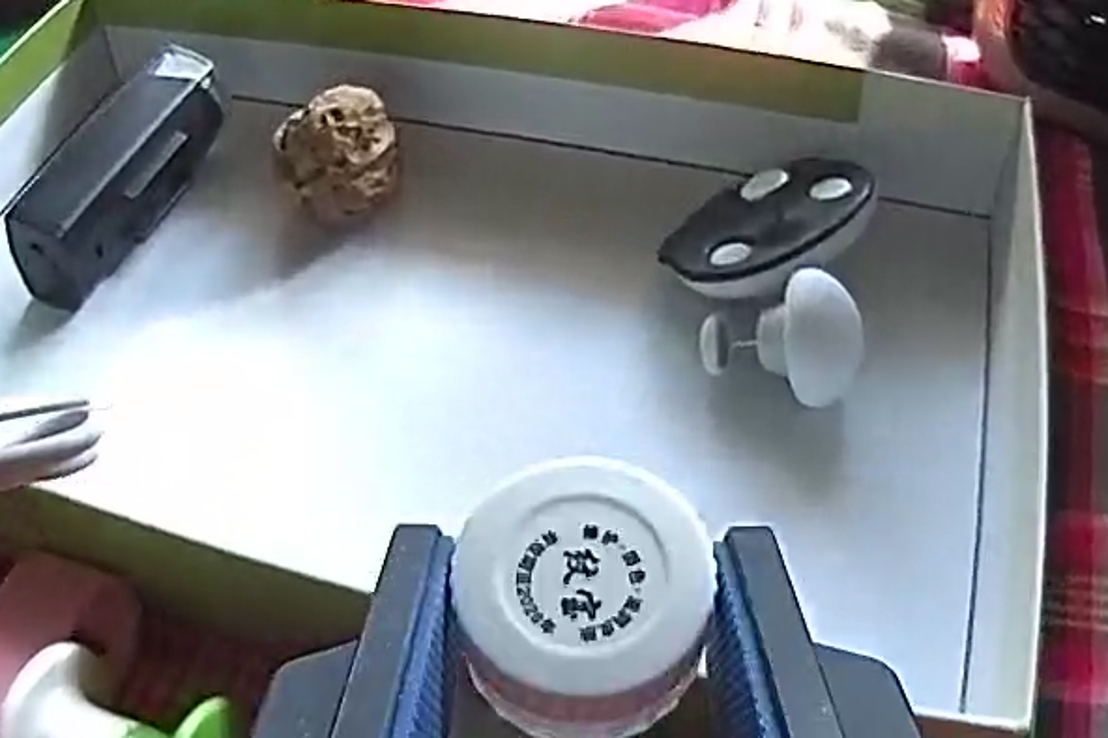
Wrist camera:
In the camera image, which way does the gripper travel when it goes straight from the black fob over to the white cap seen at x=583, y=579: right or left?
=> left
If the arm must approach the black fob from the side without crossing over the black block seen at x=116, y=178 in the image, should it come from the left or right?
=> right
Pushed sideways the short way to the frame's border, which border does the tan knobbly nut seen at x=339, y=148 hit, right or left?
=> left
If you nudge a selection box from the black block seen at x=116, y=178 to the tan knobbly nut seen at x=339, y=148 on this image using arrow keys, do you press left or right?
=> right
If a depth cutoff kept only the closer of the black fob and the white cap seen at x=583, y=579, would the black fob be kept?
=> no
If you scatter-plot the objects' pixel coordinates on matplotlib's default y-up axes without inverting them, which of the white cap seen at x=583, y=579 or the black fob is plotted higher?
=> the white cap
